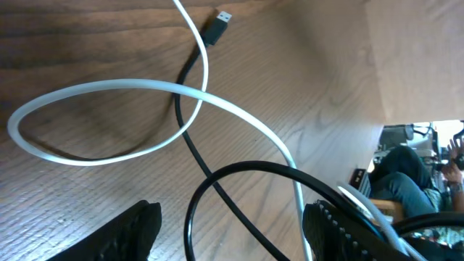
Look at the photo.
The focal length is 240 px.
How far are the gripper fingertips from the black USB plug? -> 19.6 cm
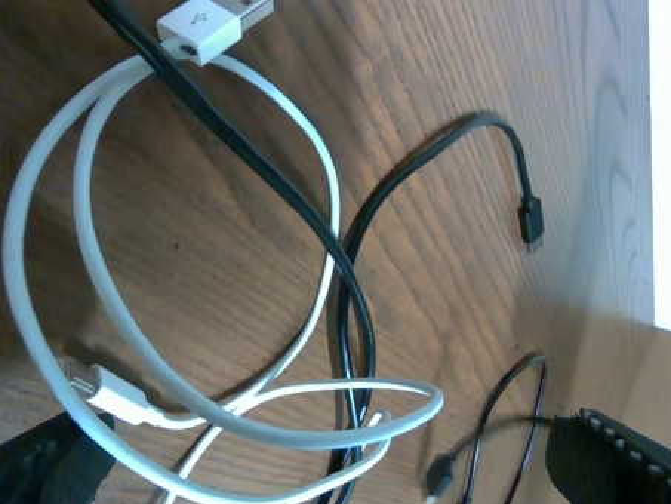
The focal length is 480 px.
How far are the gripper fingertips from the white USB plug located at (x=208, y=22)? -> 9.2 cm
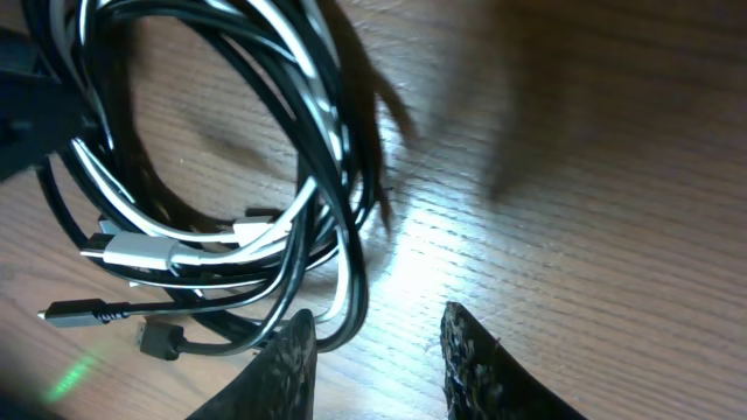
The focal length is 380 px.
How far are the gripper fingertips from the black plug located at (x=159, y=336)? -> 13.5 cm
